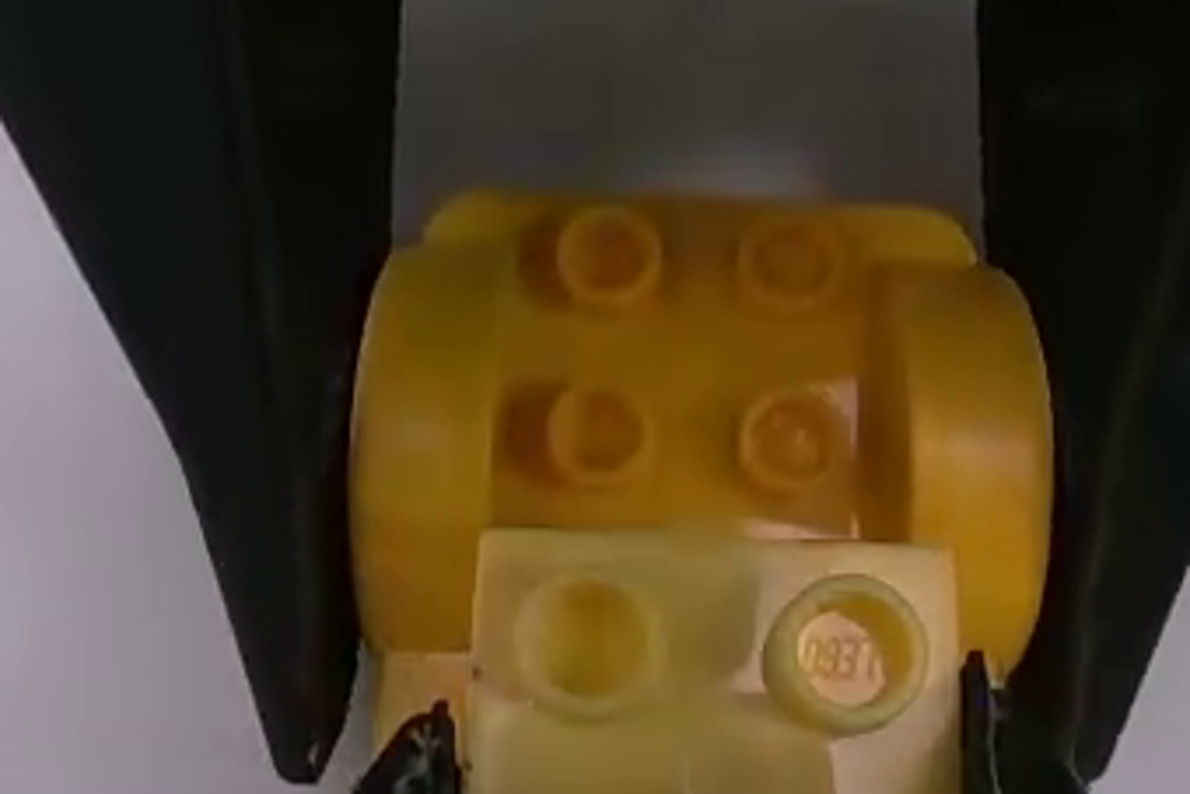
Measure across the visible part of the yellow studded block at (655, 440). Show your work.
Real size ~ 5.3 cm
Edge pixels: (353, 469), (1043, 403)
Size in pixels = sqrt((1043 - 353)**2 + (469 - 403)**2) = 693 px
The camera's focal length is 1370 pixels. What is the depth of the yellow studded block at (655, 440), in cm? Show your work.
Depth = focal length * real size / size in pixels = 1370 * 5.3 / 693 = 10.5 cm
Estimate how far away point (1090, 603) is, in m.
0.105
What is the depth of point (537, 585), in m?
0.092
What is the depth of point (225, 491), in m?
0.099
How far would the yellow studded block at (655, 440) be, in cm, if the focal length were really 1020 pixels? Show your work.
Depth = focal length * real size / size in pixels = 1020 * 5.3 / 693 = 7.8 cm
